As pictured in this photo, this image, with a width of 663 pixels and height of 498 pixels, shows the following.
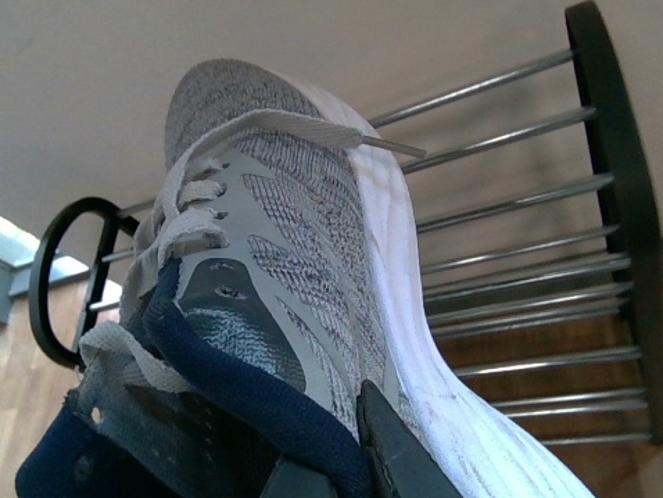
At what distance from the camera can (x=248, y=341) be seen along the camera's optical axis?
90 millimetres

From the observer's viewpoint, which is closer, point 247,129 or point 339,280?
point 339,280

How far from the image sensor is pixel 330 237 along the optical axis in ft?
0.480

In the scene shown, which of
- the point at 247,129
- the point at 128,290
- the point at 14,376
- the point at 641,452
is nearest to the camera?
the point at 128,290

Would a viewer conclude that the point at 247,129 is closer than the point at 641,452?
Yes

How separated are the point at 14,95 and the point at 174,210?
458mm

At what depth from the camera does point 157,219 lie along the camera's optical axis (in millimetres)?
138

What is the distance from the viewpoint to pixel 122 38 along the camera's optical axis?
17.29 inches

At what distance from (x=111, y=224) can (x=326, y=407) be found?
1.793 feet

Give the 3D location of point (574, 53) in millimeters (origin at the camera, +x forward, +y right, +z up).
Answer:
(338, 143, 115)

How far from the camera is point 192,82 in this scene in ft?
0.667

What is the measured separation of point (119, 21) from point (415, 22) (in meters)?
0.227

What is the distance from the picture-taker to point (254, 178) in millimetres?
151

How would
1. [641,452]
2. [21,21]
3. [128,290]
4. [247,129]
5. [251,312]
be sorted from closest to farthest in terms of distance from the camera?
[251,312] < [128,290] < [247,129] < [21,21] < [641,452]

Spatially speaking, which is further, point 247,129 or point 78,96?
point 78,96

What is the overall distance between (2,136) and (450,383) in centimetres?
55.1

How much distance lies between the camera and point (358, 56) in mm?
451

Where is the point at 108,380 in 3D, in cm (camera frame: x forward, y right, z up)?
(11.0, -4.6, -2.7)

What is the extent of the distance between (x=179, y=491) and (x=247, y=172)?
0.084 meters

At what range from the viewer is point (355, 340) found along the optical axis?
0.113 metres

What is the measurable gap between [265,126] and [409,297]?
7.0 cm

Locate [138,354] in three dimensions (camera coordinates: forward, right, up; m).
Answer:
(0.106, -0.038, -0.021)

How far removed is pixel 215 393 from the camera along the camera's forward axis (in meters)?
0.081
